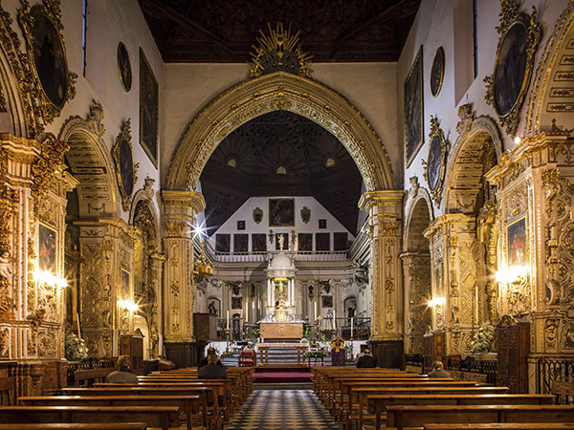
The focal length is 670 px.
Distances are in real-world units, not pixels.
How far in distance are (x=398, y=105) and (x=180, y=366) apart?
11.8 metres

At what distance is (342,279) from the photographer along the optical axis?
134 ft

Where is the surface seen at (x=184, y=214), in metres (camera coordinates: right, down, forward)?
(-3.60, -0.02, 23.44)

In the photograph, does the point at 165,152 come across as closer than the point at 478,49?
No

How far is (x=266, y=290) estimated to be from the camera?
40.7 metres

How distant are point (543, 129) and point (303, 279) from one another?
30552 millimetres

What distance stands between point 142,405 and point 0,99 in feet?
18.5

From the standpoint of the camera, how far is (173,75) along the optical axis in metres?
24.3

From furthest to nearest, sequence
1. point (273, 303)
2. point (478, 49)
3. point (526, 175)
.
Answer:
point (273, 303) → point (478, 49) → point (526, 175)

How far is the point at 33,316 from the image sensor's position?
10914mm

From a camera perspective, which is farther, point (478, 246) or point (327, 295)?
point (327, 295)

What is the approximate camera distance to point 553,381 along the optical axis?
9469mm

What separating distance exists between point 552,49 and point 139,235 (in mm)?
12823

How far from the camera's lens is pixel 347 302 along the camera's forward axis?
4078 centimetres

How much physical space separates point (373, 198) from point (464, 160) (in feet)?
24.4

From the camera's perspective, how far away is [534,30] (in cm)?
1095

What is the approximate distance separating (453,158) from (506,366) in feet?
20.2

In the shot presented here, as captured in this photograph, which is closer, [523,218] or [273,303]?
[523,218]

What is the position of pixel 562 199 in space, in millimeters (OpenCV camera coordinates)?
(4452, -255, 10797)

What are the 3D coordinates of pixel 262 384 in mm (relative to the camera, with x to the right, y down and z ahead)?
(-737, 5129, 20219)

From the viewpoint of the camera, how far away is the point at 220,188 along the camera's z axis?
38.8m

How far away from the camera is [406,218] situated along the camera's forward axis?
22.6 metres

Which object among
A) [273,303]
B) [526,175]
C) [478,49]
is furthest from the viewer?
[273,303]
